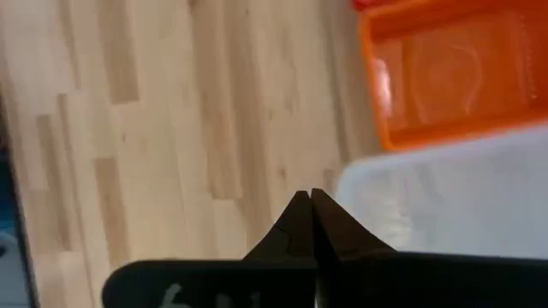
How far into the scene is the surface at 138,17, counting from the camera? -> 36.4 cm
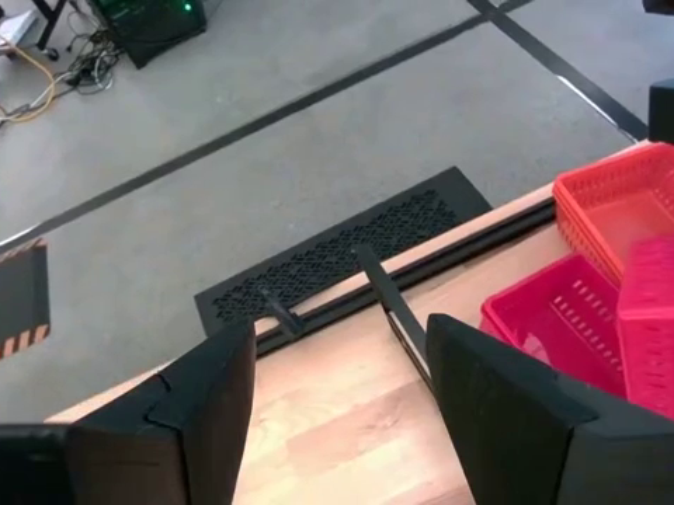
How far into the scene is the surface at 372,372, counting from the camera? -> 48.7 cm
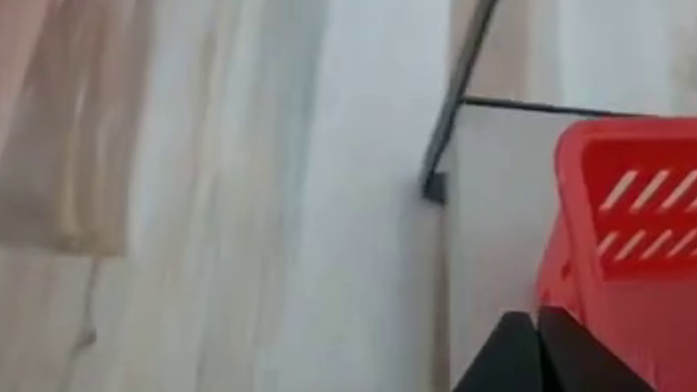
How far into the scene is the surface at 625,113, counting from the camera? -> 23.0 cm
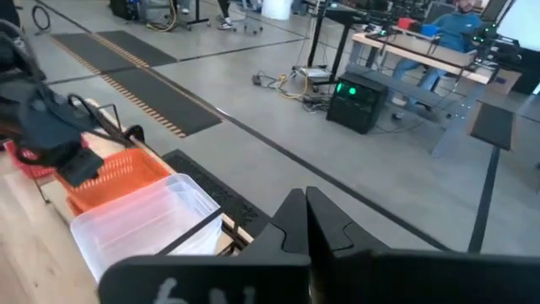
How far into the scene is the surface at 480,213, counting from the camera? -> 211.6 cm
